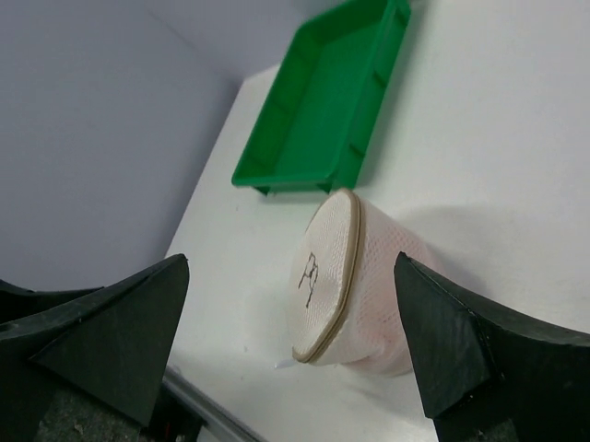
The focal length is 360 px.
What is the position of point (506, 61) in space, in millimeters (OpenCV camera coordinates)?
(245, -189, 430)

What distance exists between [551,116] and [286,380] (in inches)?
16.47

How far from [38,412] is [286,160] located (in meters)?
0.606

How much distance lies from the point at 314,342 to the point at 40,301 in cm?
28.1

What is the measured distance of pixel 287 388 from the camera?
17.49 inches

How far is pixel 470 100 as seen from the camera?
44.0 centimetres

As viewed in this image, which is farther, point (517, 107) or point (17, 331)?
point (517, 107)

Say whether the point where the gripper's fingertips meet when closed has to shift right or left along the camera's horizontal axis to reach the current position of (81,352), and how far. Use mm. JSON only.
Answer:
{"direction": "left", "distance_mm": 44}

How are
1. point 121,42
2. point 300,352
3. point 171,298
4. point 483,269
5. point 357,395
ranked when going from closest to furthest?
point 171,298 → point 300,352 → point 483,269 → point 357,395 → point 121,42

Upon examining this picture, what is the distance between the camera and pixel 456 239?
0.377 metres

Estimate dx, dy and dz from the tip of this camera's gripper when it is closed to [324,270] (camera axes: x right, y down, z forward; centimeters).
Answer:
(2.3, 2.4, 14.9)

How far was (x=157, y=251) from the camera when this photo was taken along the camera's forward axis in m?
0.856

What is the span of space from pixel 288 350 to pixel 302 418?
8.4 centimetres

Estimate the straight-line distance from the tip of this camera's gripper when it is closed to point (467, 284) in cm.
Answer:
26.4

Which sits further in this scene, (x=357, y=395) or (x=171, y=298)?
(x=357, y=395)

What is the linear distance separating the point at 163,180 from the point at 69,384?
0.858 meters

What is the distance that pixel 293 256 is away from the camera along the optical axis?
1.766 ft

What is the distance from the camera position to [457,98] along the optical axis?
1.491 feet

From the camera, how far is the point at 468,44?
48.2 centimetres

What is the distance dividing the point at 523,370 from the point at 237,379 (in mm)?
505

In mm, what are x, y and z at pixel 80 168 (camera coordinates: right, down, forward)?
(-465, -105, 753)

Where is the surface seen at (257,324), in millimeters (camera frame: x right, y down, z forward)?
(-65, 154, 527)

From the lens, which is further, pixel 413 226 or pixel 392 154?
pixel 392 154

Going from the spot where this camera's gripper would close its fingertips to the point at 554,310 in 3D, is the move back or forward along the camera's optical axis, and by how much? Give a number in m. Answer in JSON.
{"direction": "forward", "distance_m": 0.144}

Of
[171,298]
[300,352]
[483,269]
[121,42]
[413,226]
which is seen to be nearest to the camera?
[171,298]

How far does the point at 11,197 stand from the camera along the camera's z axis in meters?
0.674

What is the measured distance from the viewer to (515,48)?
429 mm
